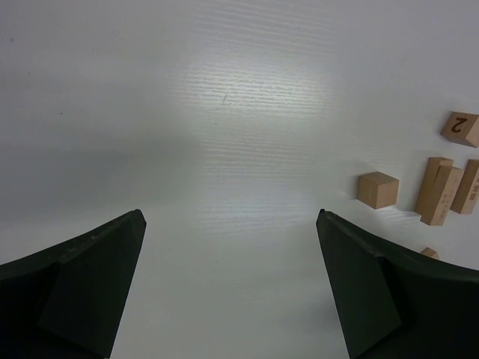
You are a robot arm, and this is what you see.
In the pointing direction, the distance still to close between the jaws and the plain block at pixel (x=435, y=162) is 16 centimetres.
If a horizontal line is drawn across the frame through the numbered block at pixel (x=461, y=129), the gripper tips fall below it.
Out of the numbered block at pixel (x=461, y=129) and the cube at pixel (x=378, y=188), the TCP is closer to the cube.
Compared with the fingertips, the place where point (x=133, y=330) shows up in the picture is lower.
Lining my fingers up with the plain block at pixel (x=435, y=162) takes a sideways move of 24 centimetres to the right.
